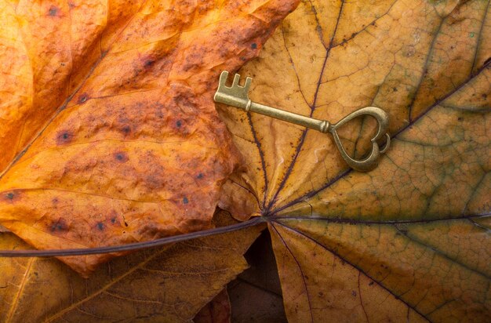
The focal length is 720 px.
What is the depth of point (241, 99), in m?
0.248
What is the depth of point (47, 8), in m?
0.240
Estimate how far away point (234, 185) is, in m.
0.255
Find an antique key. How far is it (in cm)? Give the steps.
Pixel: (321, 125)
Endpoints: (218, 88), (387, 147)
Size in pixels = sqrt((387 - 218)^2 + (147 - 88)^2) = 179 px
True size ≈ 6.1 cm
Distance from the camera = focal length * true size / size in pixels = 720 * 6.1 / 179 = 24.5 cm
